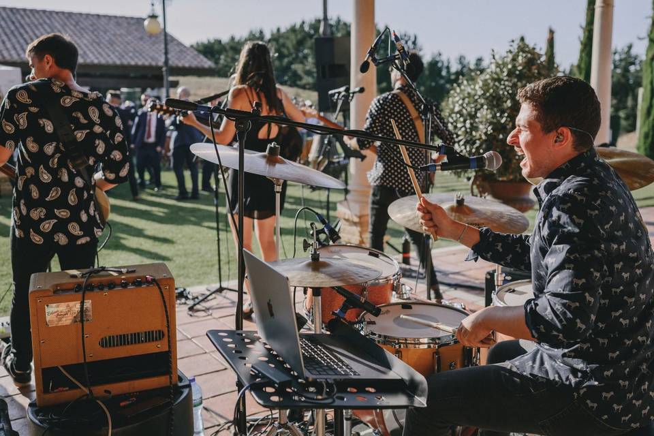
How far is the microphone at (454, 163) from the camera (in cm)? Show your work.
Edges: (420, 166), (500, 166)
True size across the line of sight ~ 25.6 cm
Apparent size = 500 - 420 = 80 px
Focal length ~ 570 px
Distance from the camera = focal length * true size / apparent size = 570 * 25.6 / 80 = 182.4 cm
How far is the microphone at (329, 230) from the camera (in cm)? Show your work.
Edges: (320, 214), (320, 244)
True size across the line of sight ~ 12.6 cm
Apparent size = 244 - 214 = 30 px
Distance from the camera = focal length * true size / apparent size = 570 * 12.6 / 30 = 239.4 cm
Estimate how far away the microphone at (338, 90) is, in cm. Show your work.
Edges: (328, 94), (349, 86)
True size across the line of sight ~ 18.5 cm
Apparent size = sqrt((349 - 328)**2 + (94 - 86)**2) = 22 px
Distance from the camera = focal length * true size / apparent size = 570 * 18.5 / 22 = 479.3 cm
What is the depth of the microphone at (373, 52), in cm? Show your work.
Edges: (386, 27), (363, 73)
True size across the line of sight ~ 30.4 cm
Apparent size = sqrt((386 - 363)**2 + (73 - 27)**2) = 51 px
Distance from the camera = focal length * true size / apparent size = 570 * 30.4 / 51 = 339.8 cm
